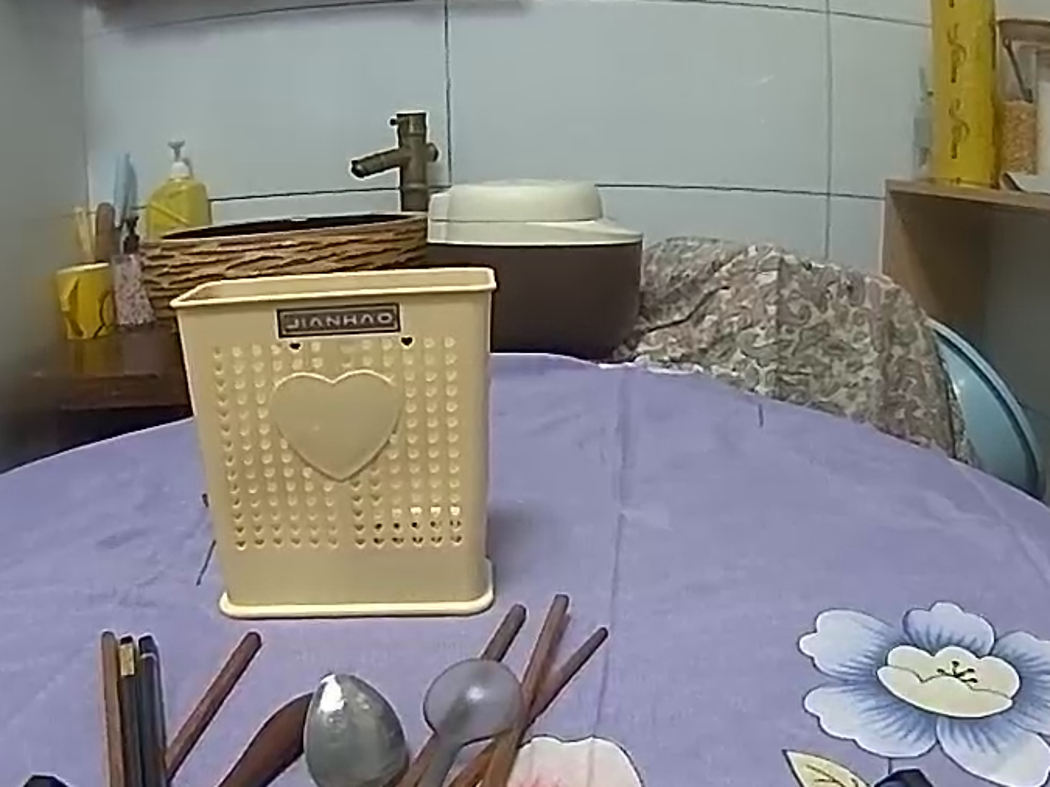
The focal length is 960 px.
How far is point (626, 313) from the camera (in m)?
1.026
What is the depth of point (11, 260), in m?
1.186
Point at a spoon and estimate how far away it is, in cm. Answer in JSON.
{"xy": [473, 702], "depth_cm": 34.2}
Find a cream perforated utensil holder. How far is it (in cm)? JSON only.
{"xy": [335, 386], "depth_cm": 41.2}
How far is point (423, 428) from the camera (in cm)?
42.2
